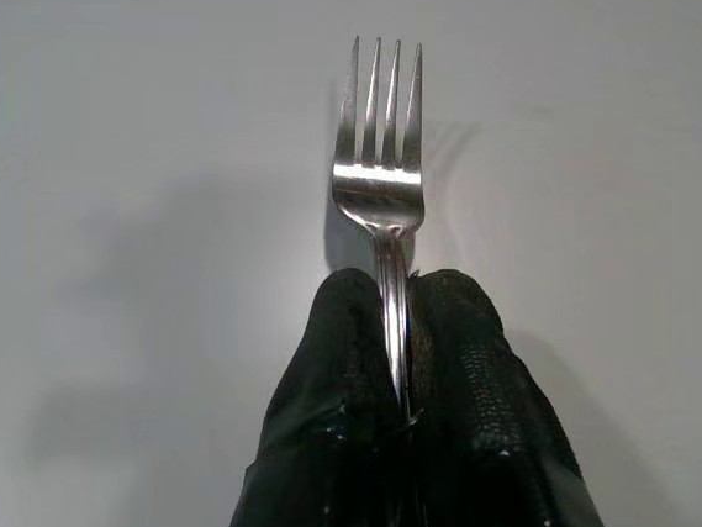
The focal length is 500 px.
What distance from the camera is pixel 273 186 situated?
0.130 m

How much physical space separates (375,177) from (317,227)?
0.023 metres

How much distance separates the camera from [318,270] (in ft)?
0.425

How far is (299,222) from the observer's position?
129mm

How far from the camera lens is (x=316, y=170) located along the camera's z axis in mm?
133

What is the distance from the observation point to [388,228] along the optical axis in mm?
114

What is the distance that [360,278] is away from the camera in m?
0.089

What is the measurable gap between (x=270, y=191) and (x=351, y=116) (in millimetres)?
28

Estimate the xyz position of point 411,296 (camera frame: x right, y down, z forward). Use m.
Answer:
(0.011, 0.006, 0.096)

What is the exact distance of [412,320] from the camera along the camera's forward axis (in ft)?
0.289

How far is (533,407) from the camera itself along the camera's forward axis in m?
0.063

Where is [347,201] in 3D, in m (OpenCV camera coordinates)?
(-0.001, -0.014, 0.116)

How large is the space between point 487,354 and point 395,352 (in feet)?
0.070

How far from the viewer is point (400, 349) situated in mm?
85

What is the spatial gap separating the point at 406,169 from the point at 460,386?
6.7 cm

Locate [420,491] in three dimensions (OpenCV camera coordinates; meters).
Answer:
(0.009, 0.030, 0.067)
